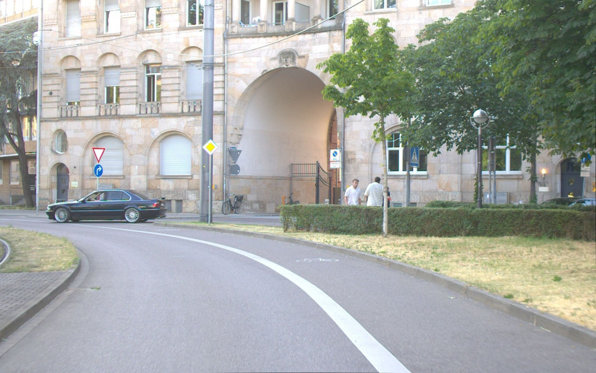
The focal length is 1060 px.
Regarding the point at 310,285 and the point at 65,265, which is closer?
the point at 310,285

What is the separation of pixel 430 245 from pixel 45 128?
46564 mm

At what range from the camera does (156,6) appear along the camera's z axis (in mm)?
61139

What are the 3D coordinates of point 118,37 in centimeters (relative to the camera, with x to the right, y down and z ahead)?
(-1050, -848, 6274)

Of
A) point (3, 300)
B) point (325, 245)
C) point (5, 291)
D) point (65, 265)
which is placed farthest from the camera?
point (325, 245)

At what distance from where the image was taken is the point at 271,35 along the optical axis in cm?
5762

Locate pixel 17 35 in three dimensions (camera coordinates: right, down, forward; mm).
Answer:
(-19834, -10430, 75796)

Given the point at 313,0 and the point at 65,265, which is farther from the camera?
the point at 313,0

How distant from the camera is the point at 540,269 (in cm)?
1948

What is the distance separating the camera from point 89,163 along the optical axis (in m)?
63.0

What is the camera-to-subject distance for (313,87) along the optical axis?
61.1 meters

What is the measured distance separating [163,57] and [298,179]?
421 inches

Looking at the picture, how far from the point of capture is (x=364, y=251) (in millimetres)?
26766

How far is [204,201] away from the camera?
194 ft

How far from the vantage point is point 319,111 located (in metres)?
64.3

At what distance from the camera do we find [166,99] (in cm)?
6786

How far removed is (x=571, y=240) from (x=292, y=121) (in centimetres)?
3837

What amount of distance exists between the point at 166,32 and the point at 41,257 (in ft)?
117

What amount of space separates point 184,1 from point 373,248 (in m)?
34.5

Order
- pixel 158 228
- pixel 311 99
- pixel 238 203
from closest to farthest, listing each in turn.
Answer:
pixel 158 228 < pixel 238 203 < pixel 311 99

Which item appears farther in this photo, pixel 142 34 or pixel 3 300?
pixel 142 34

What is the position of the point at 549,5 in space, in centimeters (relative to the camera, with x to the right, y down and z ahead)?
(519, -359, 2173)

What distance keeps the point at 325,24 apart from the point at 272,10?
3.59m
